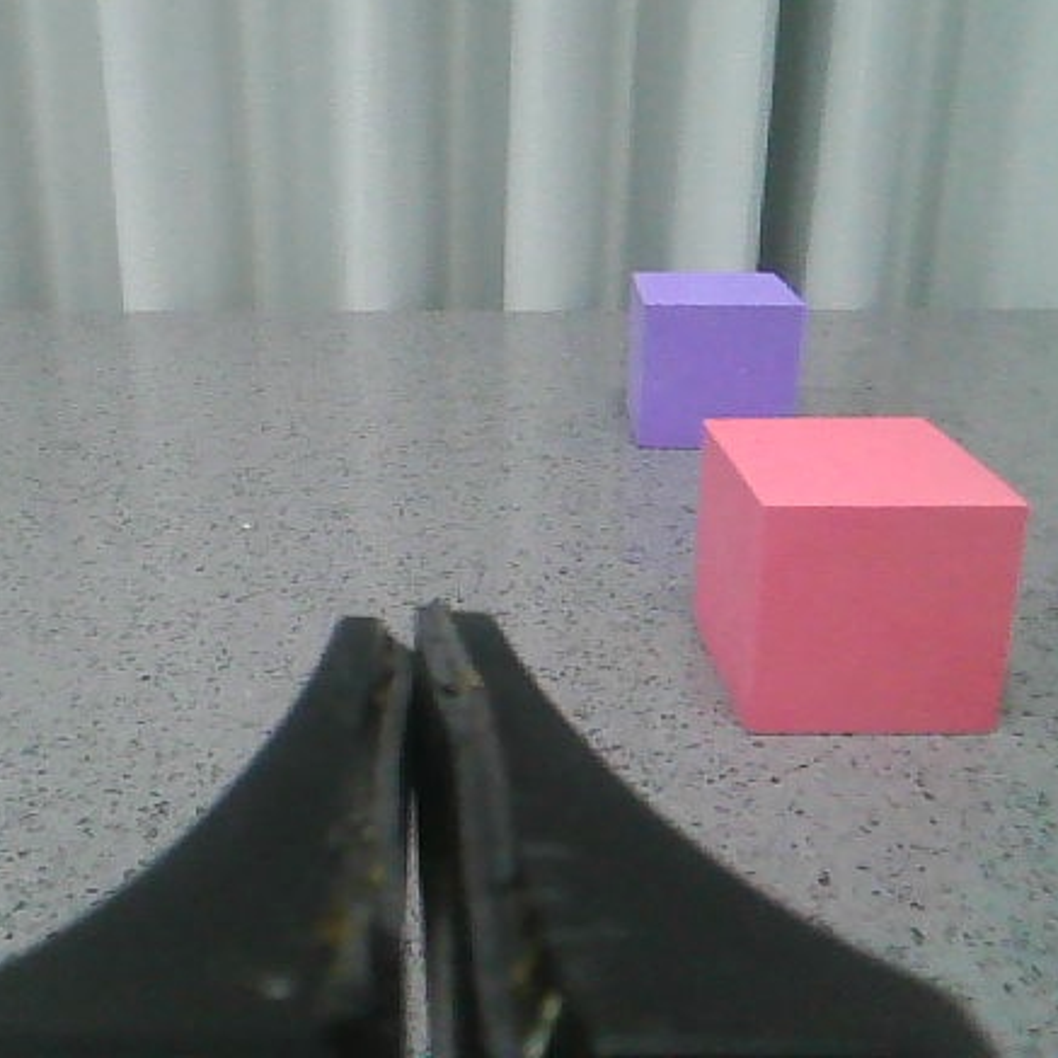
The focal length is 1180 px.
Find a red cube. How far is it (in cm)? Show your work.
Location: (860, 543)
Opposite edges: (698, 576), (1018, 576)
Size in the image = 1018 − 698 = 320 px
Physical size ≈ 8.0 cm
Depth = focal length × physical size / size in the image = 1180 × 8.0 / 320 = 29.5 cm
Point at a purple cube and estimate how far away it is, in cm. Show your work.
Location: (715, 337)
Opposite edges: (631, 359), (800, 362)
Size in the image = √((800 − 631)² + (362 − 359)²) = 169 px
Physical size ≈ 6.5 cm
Depth = focal length × physical size / size in the image = 1180 × 6.5 / 169 = 45.4 cm
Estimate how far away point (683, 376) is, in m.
0.469
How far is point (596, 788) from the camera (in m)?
0.084
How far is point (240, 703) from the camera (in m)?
0.307
